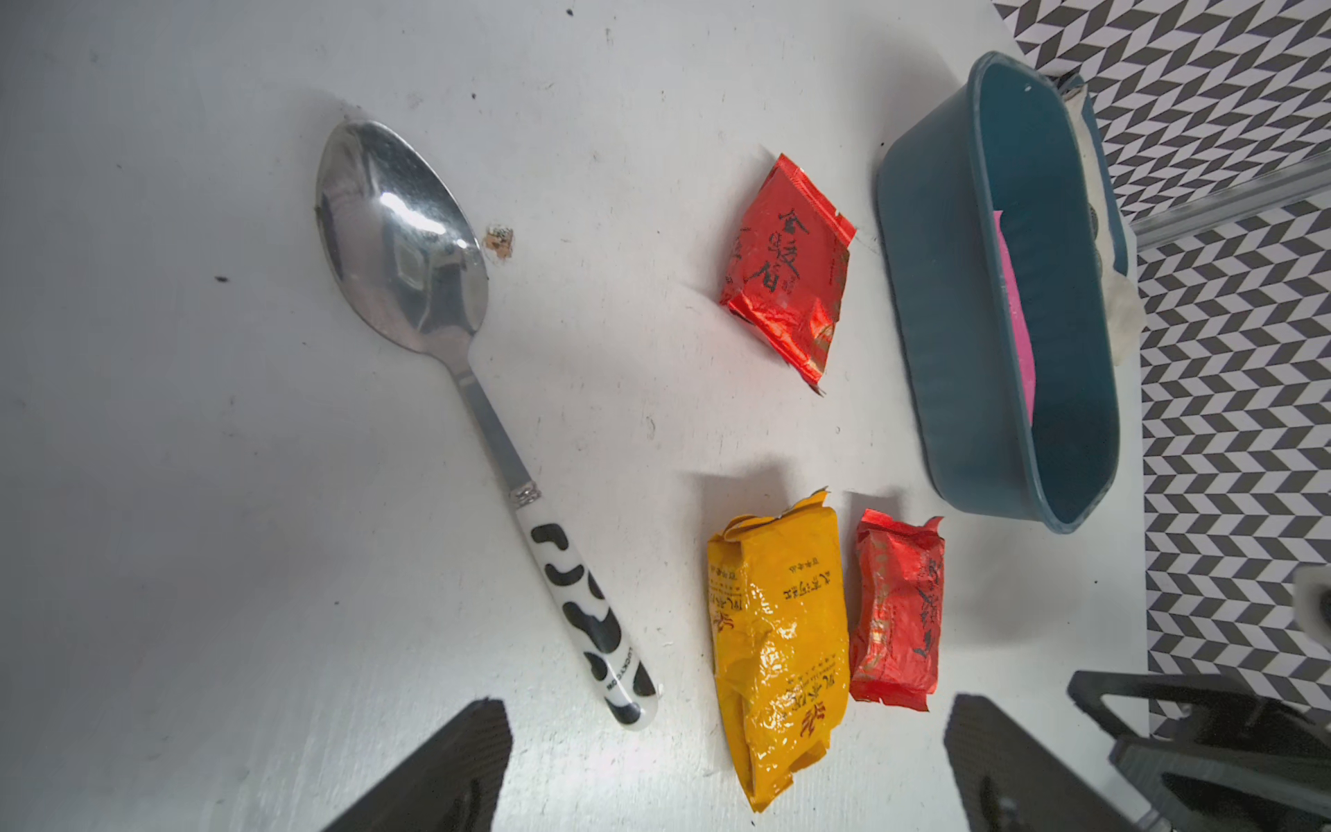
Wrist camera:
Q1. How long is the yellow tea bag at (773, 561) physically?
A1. 9.7 cm.

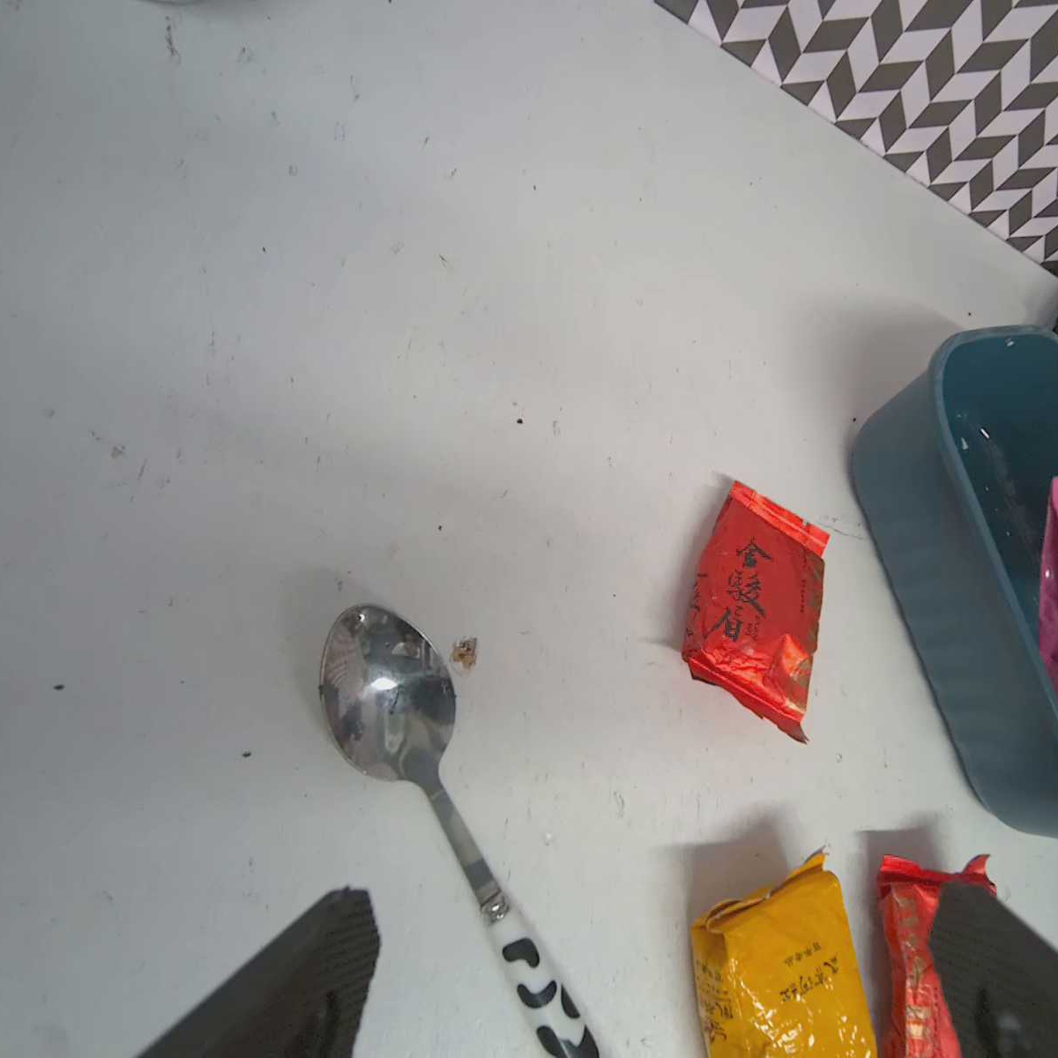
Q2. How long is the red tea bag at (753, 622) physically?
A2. 8.5 cm.

